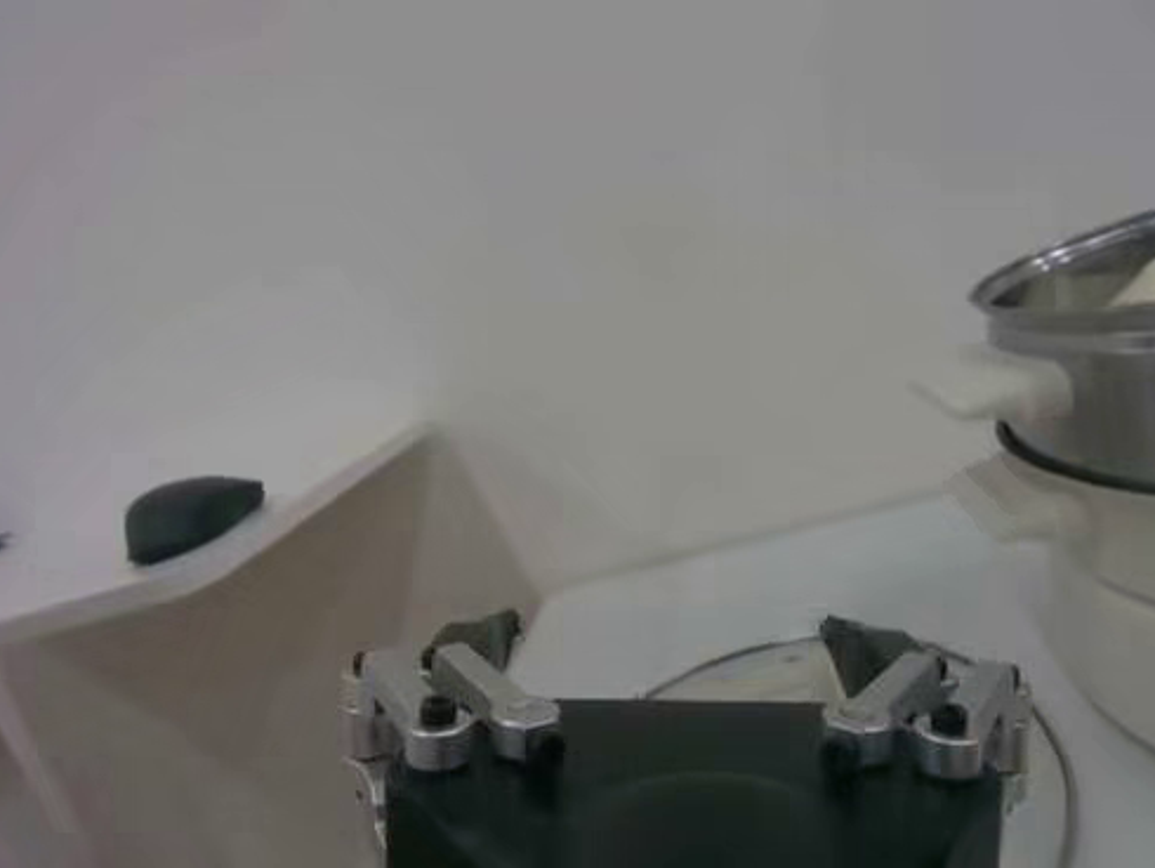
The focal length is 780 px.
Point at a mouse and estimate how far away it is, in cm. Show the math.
Position in the image: (192, 513)
Edges: (125, 539), (262, 483)
Size in the image = √((262 − 125)² + (539 − 483)²) = 148 px
Real size ≈ 9.6 cm
Distance = focal length × real size / size in the image = 780 × 9.6 / 148 = 50.6 cm
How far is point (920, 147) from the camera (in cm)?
63.1
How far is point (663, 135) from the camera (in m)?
0.659
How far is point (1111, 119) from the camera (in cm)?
60.3
